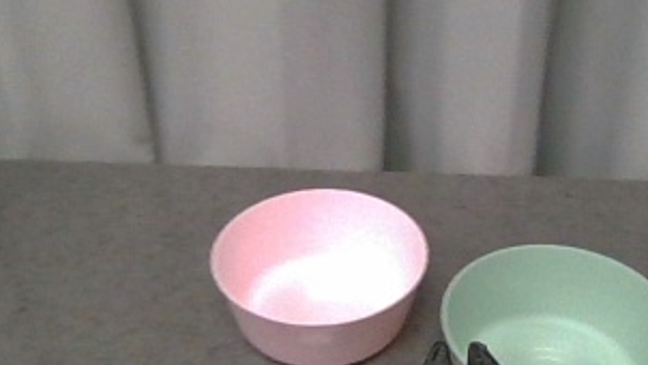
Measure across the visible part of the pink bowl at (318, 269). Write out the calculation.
Actual size ≈ 11.3 cm
Edges: (215, 279), (419, 279)
Size in the image = 419 − 215 = 204 px
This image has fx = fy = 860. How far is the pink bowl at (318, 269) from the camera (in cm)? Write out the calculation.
Depth = focal length × actual size ÷ size in the image = 860 × 11.3 ÷ 204 = 47.6 cm
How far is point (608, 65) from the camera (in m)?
0.61
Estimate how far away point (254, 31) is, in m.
0.58
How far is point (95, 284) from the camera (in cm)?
52.8
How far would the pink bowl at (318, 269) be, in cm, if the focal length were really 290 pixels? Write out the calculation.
Depth = focal length × actual size ÷ size in the image = 290 × 11.3 ÷ 204 = 16.1 cm
